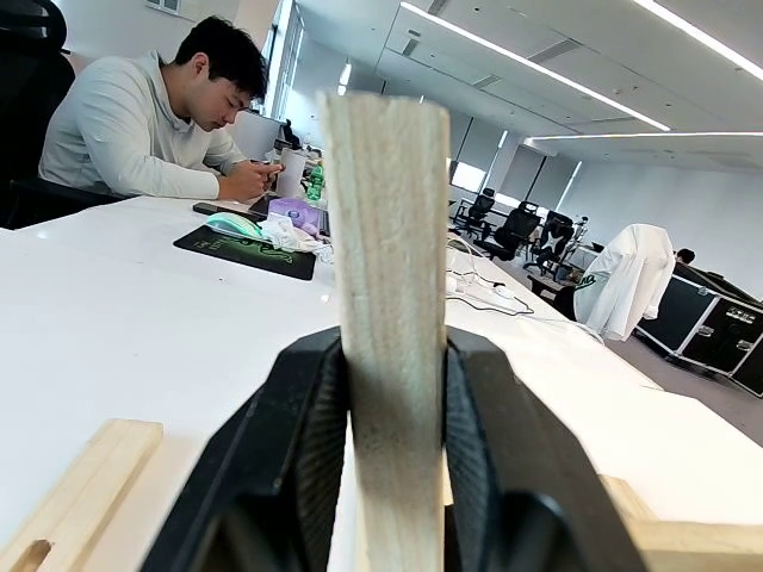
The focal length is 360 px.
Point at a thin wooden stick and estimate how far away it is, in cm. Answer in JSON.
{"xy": [388, 143], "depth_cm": 6.9}
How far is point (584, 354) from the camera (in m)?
0.819
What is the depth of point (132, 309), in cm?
41.7
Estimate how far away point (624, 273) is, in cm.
188.5
